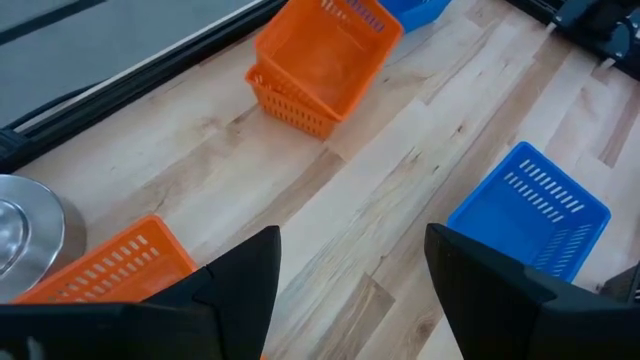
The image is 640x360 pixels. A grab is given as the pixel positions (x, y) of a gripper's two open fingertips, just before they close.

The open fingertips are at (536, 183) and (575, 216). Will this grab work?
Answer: No

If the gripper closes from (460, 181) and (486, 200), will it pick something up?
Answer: Yes

